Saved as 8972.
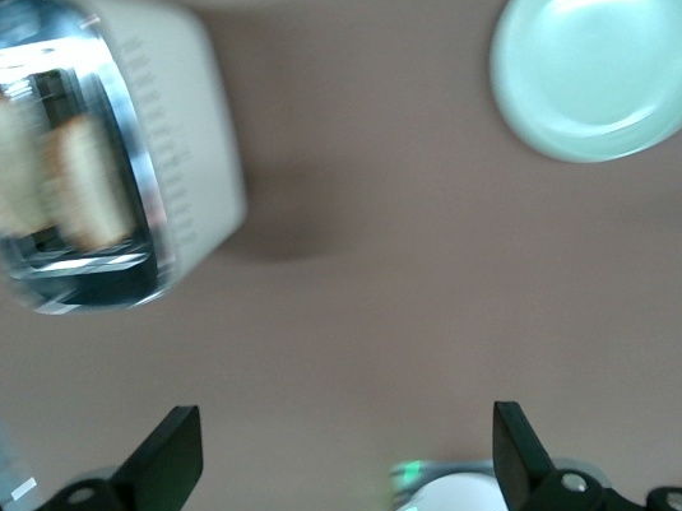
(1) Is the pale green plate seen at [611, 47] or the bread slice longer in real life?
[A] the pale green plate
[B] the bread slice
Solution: [A]
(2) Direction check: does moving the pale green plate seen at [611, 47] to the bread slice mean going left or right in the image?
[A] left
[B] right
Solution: [A]
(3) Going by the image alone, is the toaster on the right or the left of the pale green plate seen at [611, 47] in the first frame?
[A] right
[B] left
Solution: [B]
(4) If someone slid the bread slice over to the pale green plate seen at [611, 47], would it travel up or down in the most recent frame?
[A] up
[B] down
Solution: [A]
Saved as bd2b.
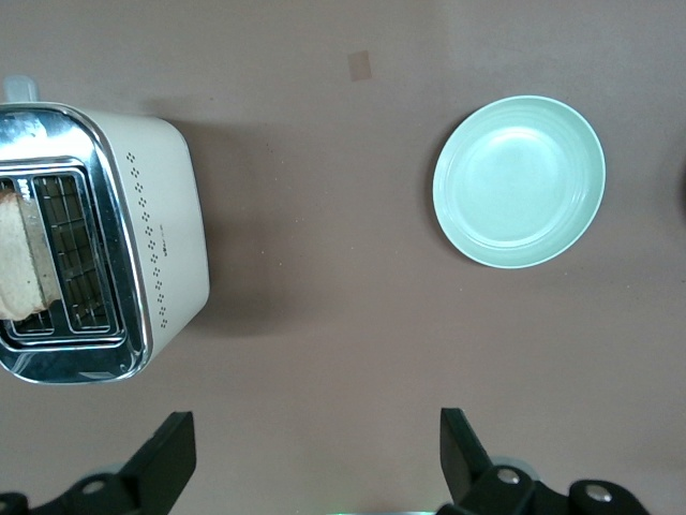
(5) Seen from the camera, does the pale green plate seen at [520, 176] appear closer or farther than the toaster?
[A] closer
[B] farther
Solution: [B]
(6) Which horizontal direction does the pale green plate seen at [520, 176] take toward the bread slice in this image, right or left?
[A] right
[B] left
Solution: [B]
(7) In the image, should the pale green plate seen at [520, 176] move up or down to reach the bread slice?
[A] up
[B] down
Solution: [B]
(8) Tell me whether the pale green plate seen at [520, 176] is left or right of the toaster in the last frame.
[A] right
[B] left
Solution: [A]
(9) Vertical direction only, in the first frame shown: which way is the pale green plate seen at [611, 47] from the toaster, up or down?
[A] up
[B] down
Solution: [A]
